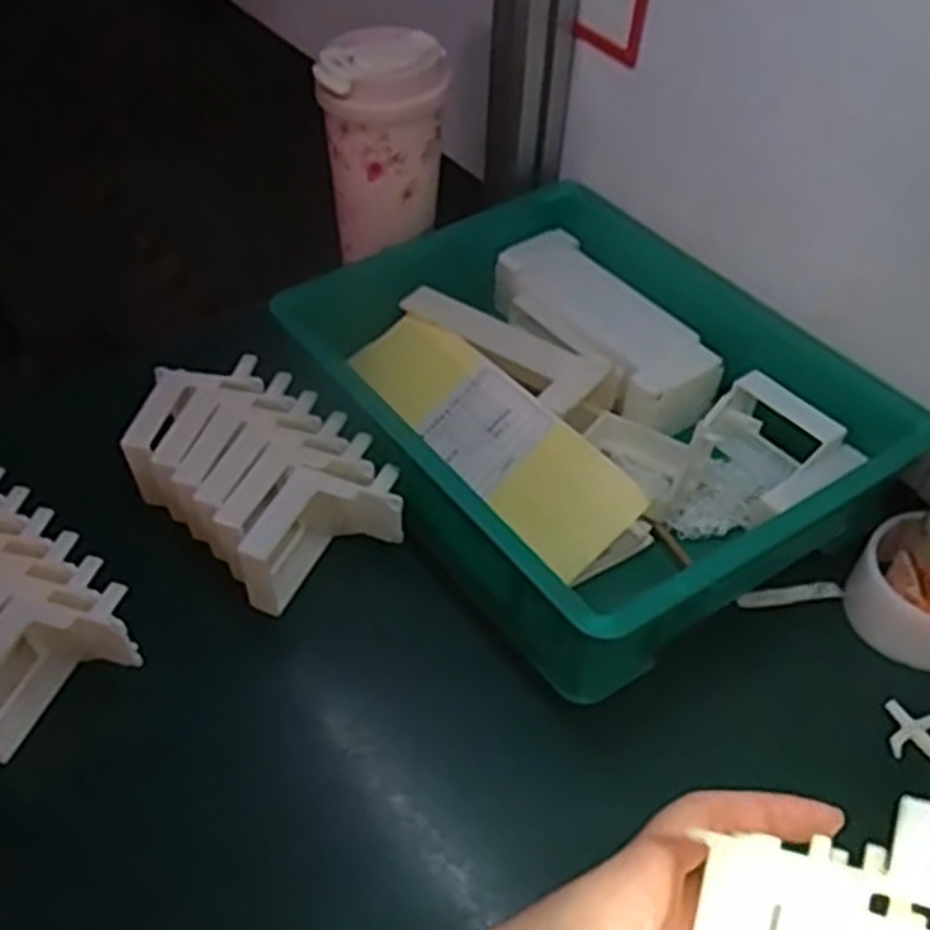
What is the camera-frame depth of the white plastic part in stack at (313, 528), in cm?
56.6
